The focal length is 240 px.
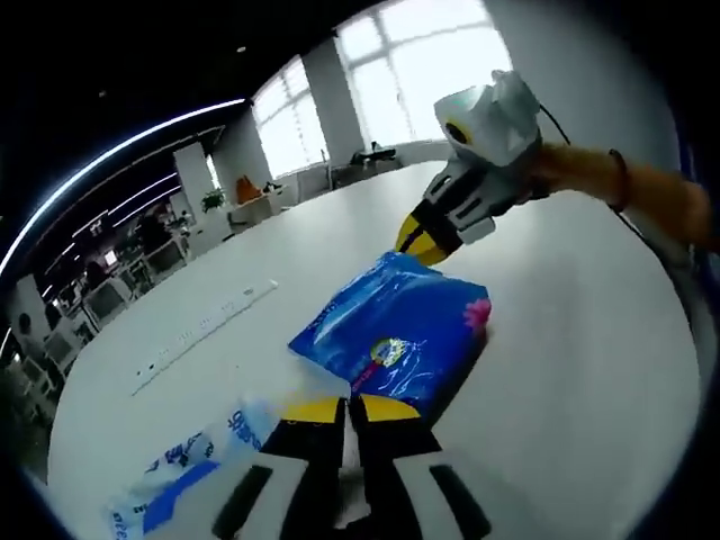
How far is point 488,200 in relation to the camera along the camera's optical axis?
0.530ft

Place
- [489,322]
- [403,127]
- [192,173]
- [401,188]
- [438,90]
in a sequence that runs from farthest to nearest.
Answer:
[192,173], [403,127], [438,90], [401,188], [489,322]

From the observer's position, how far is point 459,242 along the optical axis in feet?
0.600

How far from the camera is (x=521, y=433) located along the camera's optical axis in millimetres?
98

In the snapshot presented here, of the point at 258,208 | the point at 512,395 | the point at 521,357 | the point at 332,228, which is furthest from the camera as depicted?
the point at 258,208

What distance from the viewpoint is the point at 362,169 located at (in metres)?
2.231

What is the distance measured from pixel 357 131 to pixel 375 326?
2.956 meters

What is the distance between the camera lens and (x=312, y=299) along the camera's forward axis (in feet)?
0.955

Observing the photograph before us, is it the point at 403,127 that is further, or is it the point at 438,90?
the point at 403,127

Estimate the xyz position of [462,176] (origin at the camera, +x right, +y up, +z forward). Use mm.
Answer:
(100, 103, 190)

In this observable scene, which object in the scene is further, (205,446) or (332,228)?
(332,228)

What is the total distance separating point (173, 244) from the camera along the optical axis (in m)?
1.942

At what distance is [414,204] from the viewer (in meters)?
0.545

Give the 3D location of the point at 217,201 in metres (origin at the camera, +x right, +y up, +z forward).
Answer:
(-2.111, 1.294, 3.051)

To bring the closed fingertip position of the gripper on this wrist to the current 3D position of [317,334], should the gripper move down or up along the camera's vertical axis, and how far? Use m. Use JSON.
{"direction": "up", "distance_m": 0.022}

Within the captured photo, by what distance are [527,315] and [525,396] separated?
0.085m

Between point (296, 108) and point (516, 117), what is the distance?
391.6cm

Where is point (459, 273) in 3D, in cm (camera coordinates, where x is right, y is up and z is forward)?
(11.9, 1.5, 25.7)

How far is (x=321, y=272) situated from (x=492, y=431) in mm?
294

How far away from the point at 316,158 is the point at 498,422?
3715 mm

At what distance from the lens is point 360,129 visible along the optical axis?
93.74 inches

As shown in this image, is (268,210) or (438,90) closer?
(438,90)

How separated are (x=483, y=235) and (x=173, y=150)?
6.182 meters

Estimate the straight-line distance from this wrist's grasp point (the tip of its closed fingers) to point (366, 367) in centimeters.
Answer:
1.2

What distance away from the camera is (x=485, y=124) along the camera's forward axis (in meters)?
0.123

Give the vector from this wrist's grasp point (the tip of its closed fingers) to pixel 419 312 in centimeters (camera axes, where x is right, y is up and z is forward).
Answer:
(4.2, 3.4, 2.3)

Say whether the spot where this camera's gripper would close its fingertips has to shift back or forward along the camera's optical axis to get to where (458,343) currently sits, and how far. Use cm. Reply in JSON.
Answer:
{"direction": "forward", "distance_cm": 1.9}
